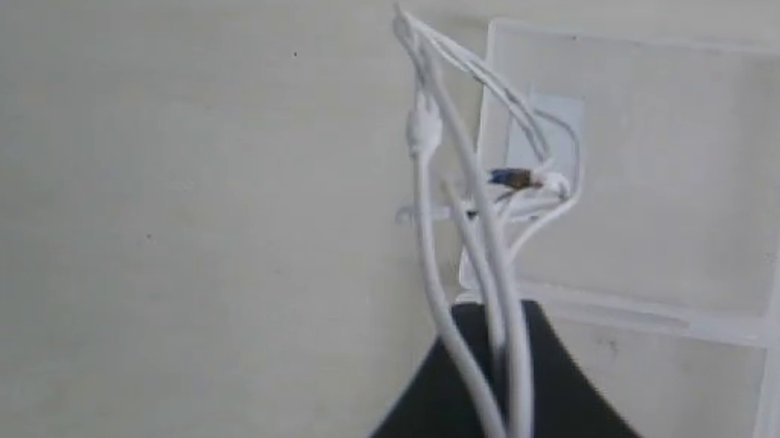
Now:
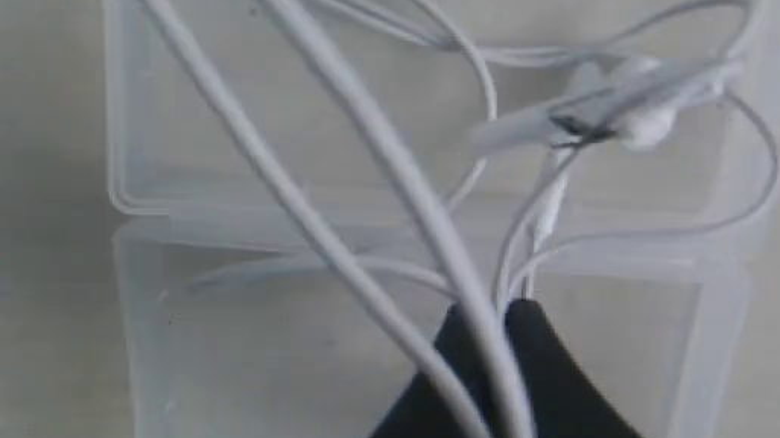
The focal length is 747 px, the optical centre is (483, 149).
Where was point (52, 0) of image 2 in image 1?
[432, 179]
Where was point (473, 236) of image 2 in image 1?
[632, 314]
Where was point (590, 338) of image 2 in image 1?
[699, 382]
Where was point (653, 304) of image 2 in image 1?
[735, 363]
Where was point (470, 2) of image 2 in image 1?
[636, 187]
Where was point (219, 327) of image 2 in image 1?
hidden
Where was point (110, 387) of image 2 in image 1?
hidden
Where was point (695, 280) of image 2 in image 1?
[760, 350]
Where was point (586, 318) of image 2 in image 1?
[696, 369]
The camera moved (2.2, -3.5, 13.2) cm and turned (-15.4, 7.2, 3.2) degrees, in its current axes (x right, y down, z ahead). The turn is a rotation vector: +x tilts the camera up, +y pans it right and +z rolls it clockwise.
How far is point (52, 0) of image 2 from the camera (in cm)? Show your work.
Same point in image 1: (432, 179)
Lens distortion: small
Without the rotation = (432, 179) rotated by (15.4, -7.2, -3.2) degrees = (329, -21)
Parallax in x = 329 − 52 = 277 px
Pixels from centre = 329 − 483 = -154 px
Depth = (focal length × move right − pixels from centre × move ahead) ÷ parallax = (747 × 2.2 − (-154) × 13.2) ÷ 277 = (1643.4 − (-2032.8)) ÷ 277 = 3676.2 ÷ 277 = 13.3 cm
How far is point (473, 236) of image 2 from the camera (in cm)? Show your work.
Same point in image 1: (632, 314)
Lens distortion: small
Without the rotation = (632, 314) rotated by (15.4, -7.2, -3.2) degrees = (537, 104)
Parallax in y = 104 − 236 = -132 px
Pixels from centre = 104 − 149 = -45 px
Depth = (focal length × move down − pixels from centre × move ahead) ÷ parallax = (747 × (-3.5) − (-45) × 13.2) ÷ (-132) = (-2614.5 − (-594)) ÷ (-132) = -2020.5 ÷ (-132) = 15.3 cm
